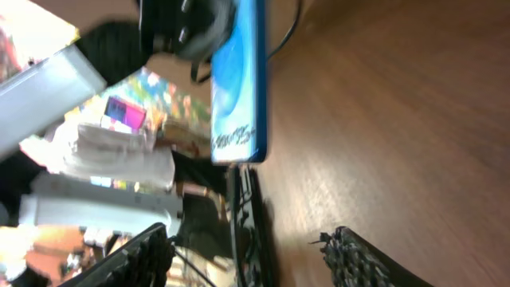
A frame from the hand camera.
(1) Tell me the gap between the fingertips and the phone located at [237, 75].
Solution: 90 mm
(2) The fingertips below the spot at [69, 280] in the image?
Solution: no
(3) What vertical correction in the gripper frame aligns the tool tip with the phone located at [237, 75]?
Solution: up by 45 mm
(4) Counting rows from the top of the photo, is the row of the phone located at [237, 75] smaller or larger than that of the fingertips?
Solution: smaller
